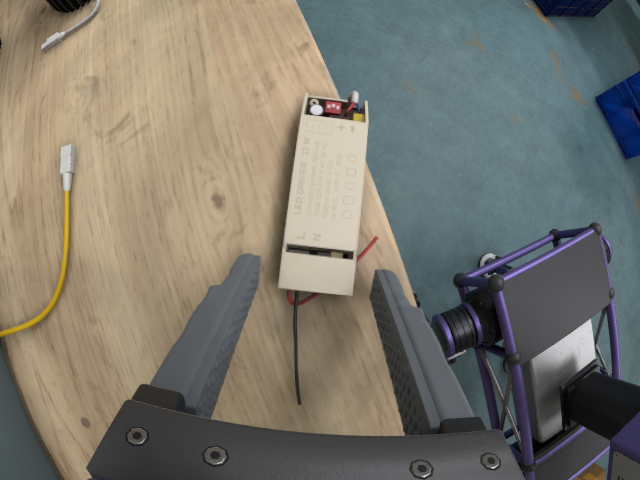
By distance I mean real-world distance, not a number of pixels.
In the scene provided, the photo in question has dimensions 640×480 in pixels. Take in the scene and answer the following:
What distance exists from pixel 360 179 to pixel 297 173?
3.3 centimetres

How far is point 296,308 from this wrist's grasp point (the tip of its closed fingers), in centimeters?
2.1

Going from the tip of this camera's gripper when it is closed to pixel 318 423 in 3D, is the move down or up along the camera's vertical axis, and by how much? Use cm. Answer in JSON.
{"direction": "down", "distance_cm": 9.4}

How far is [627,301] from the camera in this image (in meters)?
1.15

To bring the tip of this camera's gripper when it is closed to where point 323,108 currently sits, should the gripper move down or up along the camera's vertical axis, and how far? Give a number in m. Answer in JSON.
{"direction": "up", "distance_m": 0.092}

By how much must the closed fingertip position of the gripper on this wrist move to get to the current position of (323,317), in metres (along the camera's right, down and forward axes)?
(0.004, 0.026, 0.021)

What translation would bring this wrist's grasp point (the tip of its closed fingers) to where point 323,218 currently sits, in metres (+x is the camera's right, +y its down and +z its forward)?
(0.004, -0.029, -0.001)

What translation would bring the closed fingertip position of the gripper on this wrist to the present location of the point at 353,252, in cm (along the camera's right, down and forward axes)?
(1.9, -1.2, -0.2)

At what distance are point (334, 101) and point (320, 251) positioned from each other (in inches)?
3.49

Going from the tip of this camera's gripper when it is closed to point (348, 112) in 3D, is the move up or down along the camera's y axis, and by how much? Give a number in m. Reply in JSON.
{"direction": "up", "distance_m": 0.092}

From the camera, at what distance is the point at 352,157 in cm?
17.0

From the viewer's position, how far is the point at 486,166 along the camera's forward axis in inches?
45.13

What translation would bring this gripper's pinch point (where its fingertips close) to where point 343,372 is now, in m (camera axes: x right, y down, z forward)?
(0.016, 0.060, 0.019)

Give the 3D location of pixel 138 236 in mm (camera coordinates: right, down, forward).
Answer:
(-113, -2, 185)

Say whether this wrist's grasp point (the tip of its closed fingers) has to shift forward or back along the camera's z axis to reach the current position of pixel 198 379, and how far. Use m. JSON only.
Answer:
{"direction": "back", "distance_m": 0.089}

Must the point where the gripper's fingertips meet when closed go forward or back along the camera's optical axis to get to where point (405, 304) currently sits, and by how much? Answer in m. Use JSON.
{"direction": "back", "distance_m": 0.037}

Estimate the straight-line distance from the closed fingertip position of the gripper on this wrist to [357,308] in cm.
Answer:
3.8

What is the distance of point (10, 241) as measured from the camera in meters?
0.18

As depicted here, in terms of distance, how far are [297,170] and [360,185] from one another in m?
0.03

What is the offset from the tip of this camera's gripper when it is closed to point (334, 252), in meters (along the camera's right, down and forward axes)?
(0.009, -0.012, 0.002)
